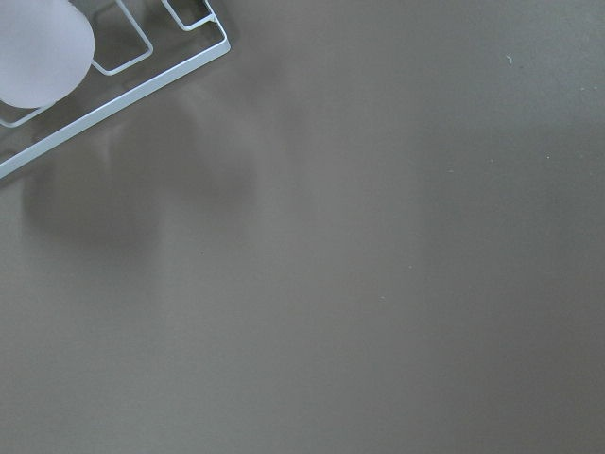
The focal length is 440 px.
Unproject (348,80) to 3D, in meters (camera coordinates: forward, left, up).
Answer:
(0.358, -0.037, 0.121)

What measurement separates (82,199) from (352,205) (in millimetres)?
215

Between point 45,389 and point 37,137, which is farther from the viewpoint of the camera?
point 37,137

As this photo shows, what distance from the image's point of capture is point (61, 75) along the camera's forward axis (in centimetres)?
26.4

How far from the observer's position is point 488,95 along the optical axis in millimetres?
349

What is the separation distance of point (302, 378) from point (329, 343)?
0.03m

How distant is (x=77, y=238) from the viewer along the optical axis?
0.35m

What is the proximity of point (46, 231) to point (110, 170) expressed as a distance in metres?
0.07

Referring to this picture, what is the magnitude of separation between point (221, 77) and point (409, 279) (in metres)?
0.22

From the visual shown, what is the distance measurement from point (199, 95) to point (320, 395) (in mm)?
255

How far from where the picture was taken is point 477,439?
1.007ft

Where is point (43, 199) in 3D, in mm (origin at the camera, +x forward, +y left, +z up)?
(355, 210, 25)

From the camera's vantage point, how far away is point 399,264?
0.33m

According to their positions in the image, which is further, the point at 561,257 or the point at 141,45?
the point at 141,45

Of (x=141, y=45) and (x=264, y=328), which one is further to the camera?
(x=141, y=45)

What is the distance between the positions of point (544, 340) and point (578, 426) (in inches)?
2.42

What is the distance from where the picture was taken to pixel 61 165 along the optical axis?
35.9 centimetres

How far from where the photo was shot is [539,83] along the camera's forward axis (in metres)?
0.35

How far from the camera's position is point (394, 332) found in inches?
12.68

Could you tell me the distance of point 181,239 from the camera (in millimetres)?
343

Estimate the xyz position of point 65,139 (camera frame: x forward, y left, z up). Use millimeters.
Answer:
(360, 194, 74)
